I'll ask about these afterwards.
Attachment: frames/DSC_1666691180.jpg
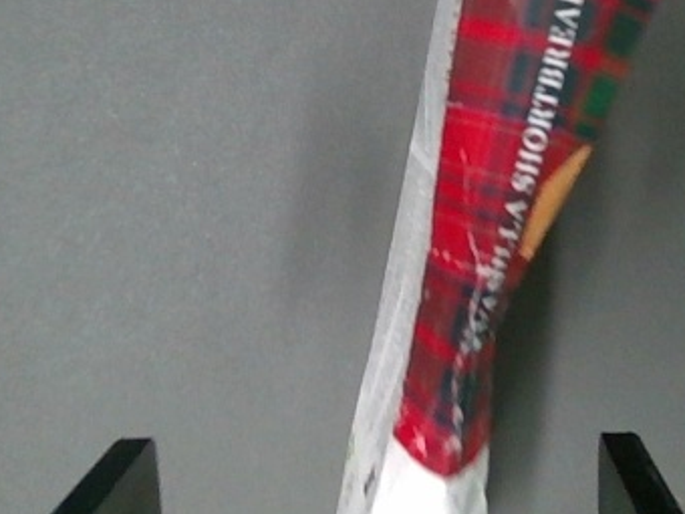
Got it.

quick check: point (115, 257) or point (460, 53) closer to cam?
point (460, 53)

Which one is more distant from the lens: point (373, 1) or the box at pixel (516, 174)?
point (373, 1)

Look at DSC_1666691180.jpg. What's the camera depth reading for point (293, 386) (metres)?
0.271 m

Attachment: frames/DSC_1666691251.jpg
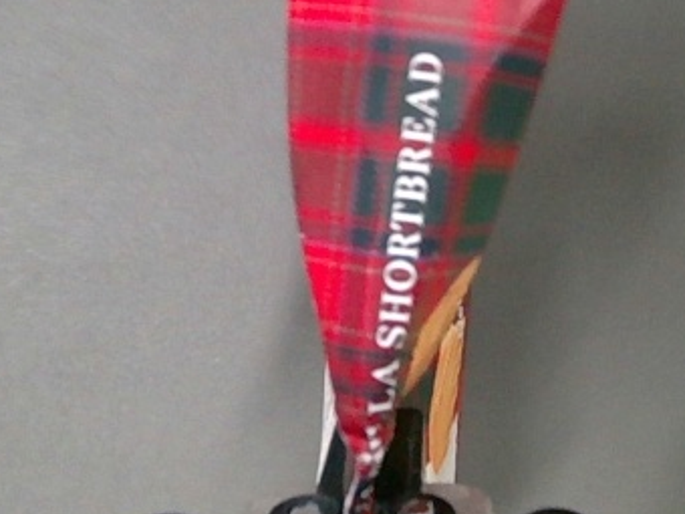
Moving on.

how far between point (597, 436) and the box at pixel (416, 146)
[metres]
0.237 m

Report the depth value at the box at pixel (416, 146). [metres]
0.105 m

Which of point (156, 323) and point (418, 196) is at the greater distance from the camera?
point (156, 323)

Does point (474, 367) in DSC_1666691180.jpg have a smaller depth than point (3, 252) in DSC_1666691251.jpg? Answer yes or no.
yes

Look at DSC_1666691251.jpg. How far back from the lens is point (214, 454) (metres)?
0.294 m

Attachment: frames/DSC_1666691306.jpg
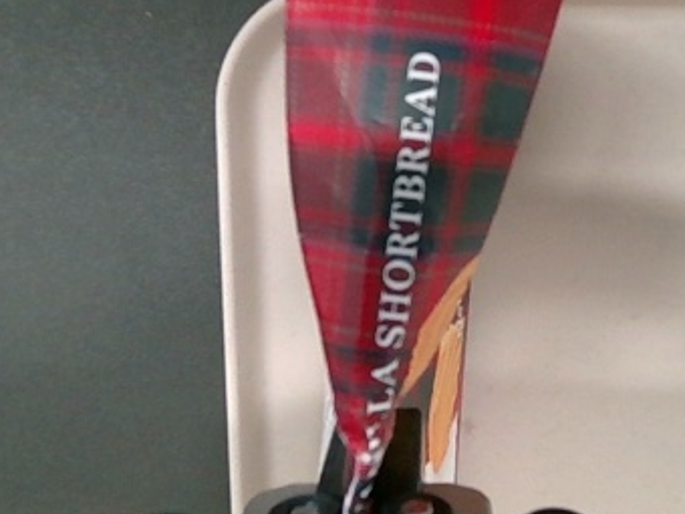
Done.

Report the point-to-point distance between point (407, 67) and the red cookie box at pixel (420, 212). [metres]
0.020 m

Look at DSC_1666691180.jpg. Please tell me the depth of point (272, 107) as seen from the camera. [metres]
0.247 m

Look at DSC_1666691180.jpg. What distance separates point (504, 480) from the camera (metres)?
0.280 m

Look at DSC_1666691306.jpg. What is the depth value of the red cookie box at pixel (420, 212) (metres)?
0.105 m

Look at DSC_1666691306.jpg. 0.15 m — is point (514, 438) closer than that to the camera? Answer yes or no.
no

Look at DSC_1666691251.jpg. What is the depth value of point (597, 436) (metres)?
0.306 m

